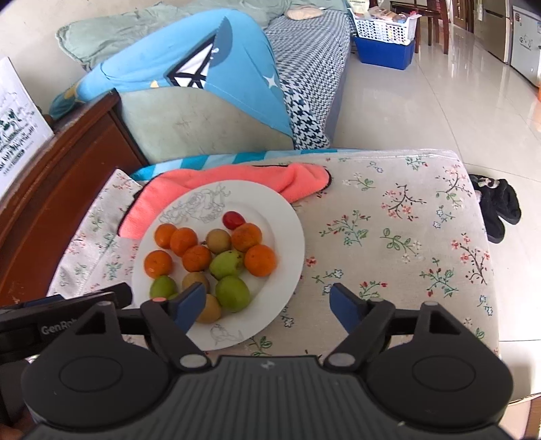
width (the green fruit at (232, 290)) (meters): 0.030
farther from camera (the green fruit at (232, 290) vs the blue blanket at (216, 51)): blue blanket
measured distance the plate at (200, 210) to the green fruit at (232, 290) (meters): 0.134
the floral cloth at (395, 228)/the plate farther from lens: plate
